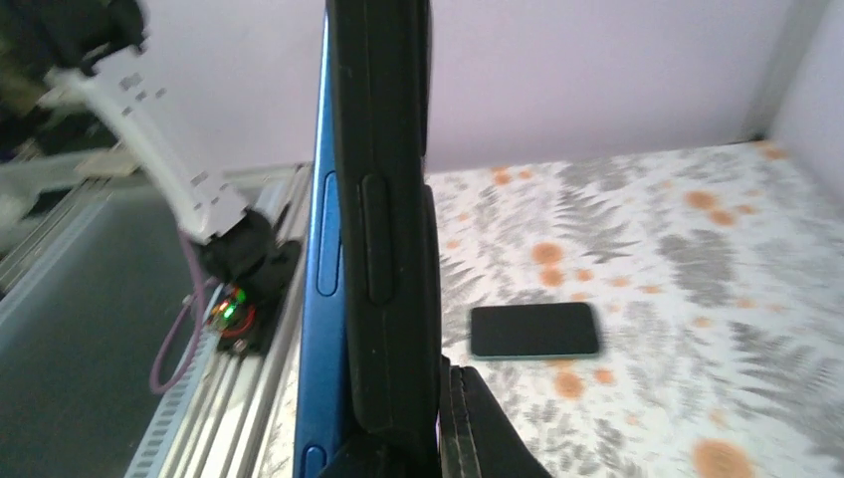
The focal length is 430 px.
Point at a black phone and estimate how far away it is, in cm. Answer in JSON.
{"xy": [537, 331], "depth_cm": 49.1}
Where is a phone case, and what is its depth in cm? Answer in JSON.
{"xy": [376, 27], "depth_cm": 5.5}
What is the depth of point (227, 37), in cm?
65.4
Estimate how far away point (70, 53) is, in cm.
32.9
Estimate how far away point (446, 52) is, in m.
0.652
